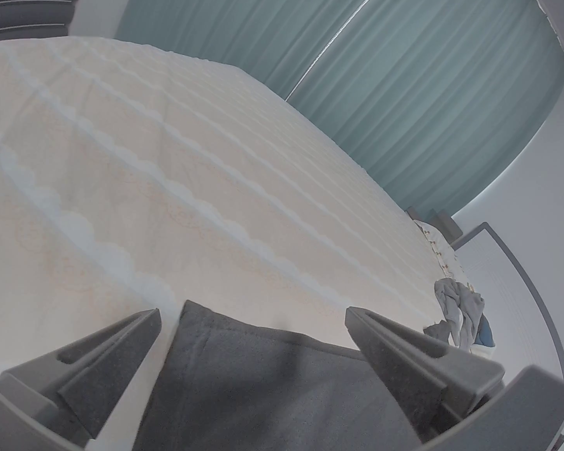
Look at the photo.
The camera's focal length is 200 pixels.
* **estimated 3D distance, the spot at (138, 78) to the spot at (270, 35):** 130 centimetres.
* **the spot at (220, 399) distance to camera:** 8 centimetres.
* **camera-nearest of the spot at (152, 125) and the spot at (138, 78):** The spot at (152, 125).
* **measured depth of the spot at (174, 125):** 20 centimetres.
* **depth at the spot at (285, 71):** 113 centimetres.
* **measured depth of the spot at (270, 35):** 100 centimetres.
